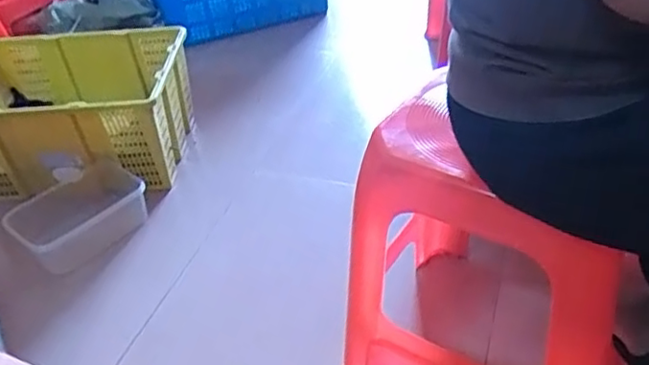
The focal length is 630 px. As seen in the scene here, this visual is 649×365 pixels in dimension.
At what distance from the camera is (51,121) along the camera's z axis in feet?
4.42

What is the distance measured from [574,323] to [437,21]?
51.99 inches

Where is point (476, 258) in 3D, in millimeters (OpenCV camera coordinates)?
(283, 141, 1141)

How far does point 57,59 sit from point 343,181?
0.79m

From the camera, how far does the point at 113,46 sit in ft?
5.17

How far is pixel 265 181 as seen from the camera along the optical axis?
1533 mm

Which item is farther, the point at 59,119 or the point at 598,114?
the point at 59,119

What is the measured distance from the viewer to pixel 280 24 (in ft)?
6.44

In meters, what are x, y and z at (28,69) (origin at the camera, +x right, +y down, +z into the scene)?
(-0.731, -0.283, 1.643)

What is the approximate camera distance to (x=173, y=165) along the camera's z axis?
56.92 inches

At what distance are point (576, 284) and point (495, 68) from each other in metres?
0.25

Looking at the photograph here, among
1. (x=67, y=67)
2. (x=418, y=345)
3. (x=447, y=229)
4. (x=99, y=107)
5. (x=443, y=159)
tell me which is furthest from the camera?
(x=67, y=67)

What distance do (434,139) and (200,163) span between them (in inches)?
38.95

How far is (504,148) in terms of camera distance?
1.838ft

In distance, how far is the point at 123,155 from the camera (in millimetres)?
1379

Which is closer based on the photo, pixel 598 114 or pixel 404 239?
pixel 598 114

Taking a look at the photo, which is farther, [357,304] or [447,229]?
[447,229]

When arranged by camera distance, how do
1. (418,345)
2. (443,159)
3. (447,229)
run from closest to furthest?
1. (443,159)
2. (418,345)
3. (447,229)

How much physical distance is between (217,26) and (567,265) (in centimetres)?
159.3

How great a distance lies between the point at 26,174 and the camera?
4.683 feet

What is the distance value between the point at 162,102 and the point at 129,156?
0.443 feet

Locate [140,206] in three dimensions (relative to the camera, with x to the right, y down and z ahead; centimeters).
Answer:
(-37.5, 4.9, 134.3)

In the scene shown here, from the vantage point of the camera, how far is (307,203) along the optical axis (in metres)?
1.49
